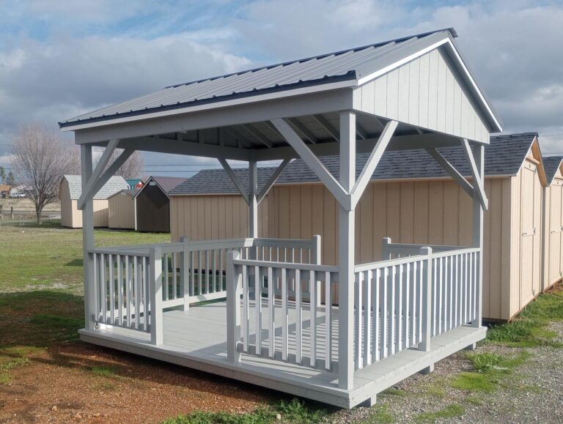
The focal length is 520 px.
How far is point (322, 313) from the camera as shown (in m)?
6.85

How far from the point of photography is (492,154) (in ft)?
25.5

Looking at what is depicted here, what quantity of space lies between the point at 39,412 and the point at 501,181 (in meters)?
6.35

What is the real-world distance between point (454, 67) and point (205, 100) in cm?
264

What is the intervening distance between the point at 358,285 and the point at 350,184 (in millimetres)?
845

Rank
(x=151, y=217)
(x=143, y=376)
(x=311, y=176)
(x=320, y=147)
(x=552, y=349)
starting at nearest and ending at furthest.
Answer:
(x=143, y=376) < (x=552, y=349) < (x=320, y=147) < (x=311, y=176) < (x=151, y=217)

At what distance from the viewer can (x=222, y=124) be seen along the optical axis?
16.0 ft

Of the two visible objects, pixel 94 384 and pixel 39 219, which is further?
pixel 39 219

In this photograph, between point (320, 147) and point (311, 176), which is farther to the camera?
point (311, 176)

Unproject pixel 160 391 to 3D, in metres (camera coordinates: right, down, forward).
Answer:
(-1.05, 1.57, 4.57)

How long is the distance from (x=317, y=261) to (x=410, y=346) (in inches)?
86.6

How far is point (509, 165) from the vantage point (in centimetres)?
739

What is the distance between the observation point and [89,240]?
608 centimetres

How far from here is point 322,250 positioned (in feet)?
29.5

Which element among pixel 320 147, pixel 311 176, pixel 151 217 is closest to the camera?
pixel 320 147

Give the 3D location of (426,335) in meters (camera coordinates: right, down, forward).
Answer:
(1.43, 1.22, 5.15)

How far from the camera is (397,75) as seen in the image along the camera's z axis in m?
4.56

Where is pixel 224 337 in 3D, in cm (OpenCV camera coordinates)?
(-62, 137, 572)

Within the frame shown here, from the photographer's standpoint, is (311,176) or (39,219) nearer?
(311,176)

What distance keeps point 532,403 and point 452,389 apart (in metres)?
0.66

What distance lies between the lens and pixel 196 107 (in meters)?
4.92

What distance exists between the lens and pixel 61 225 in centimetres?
3166

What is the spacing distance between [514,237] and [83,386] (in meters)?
6.06
